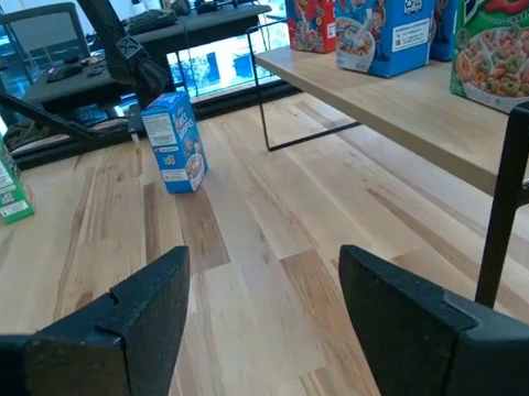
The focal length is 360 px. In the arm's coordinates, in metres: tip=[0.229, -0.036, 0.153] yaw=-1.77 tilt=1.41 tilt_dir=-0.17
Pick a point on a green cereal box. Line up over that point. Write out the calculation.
Green cereal box: pixel (518, 34)
Spot straight below the gripper: below the image
Error right in the image ~ 0.142 m
Error up in the image ~ 0.115 m
Image right, in the arm's axes = (cos(yaw), sin(yaw)) = (cos(-1.77), sin(-1.77)) = (-0.198, -0.980)
Image up, in the arm's axes = (-sin(yaw), cos(yaw)) = (0.980, -0.198)
Move = error right * image right + error up * image up = 0.142 * (-0.198, -0.980) + 0.115 * (0.980, -0.198) = (0.085, -0.162) m
Target = tip + move = (0.229, -0.036) + (0.085, -0.162) = (0.314, -0.198) m
Length of the move = sqrt(0.085**2 + (-0.162)**2) = 0.183 m
Lined up already (within 0.02 m)? 0.183 >= 0.02, so no
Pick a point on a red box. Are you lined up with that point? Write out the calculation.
Red box: pixel (308, 22)
Spot straight below the gripper: below the image
Error right in the image ~ 0.080 m
Error up in the image ~ 0.374 m
Image right, in the arm's axes = (cos(yaw), sin(yaw)) = (cos(-1.77), sin(-1.77)) = (-0.198, -0.980)
Image up, in the arm's axes = (-sin(yaw), cos(yaw)) = (0.980, -0.198)
Move = error right * image right + error up * image up = 0.080 * (-0.198, -0.980) + 0.374 * (0.980, -0.198) = (0.351, -0.152) m
Target = tip + move = (0.229, -0.036) + (0.351, -0.152) = (0.580, -0.188) m
Length of the move = sqrt(0.351**2 + (-0.152)**2) = 0.382 m
Lined up (within 0.02 m)? 0.382 >= 0.02, so no
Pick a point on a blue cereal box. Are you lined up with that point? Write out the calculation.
Blue cereal box: pixel (168, 114)
Spot straight below the gripper: below the image
Error right in the image ~ -0.104 m
Error up in the image ~ 0.349 m
Image right, in the arm's axes = (cos(yaw), sin(yaw)) = (cos(-1.77), sin(-1.77)) = (-0.198, -0.980)
Image up, in the arm's axes = (-sin(yaw), cos(yaw)) = (0.980, -0.198)
Move = error right * image right + error up * image up = -0.104 * (-0.198, -0.980) + 0.349 * (0.980, -0.198) = (0.363, 0.033) m
Target = tip + move = (0.229, -0.036) + (0.363, 0.033) = (0.592, -0.003) m
Length of the move = sqrt(0.363**2 + 0.033**2) = 0.364 m
Lined up (within 0.02 m)? 0.364 >= 0.02, so no
